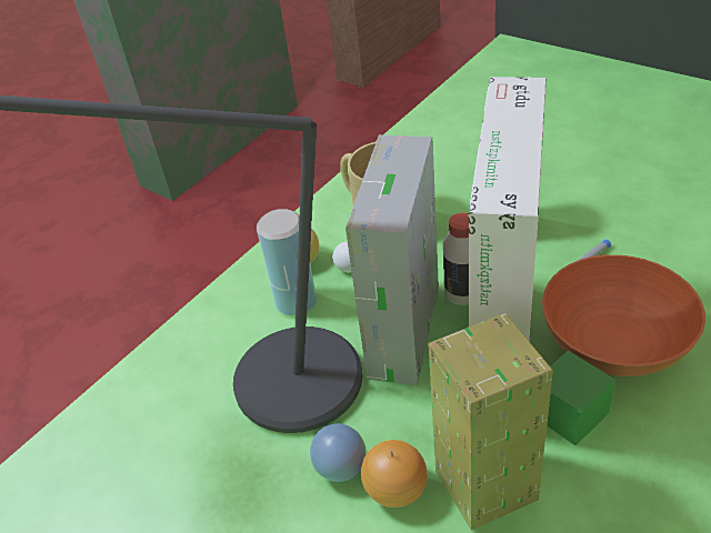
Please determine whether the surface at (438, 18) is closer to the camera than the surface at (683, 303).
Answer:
No
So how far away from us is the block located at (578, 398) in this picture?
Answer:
About 77.9 centimetres
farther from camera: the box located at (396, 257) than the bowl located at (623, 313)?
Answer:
No
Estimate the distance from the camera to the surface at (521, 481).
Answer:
About 72.7 centimetres
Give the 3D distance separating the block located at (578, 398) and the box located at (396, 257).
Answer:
About 22.7 centimetres
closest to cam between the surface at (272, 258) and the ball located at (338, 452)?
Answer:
The ball located at (338, 452)
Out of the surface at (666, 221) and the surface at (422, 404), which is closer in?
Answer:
The surface at (422, 404)
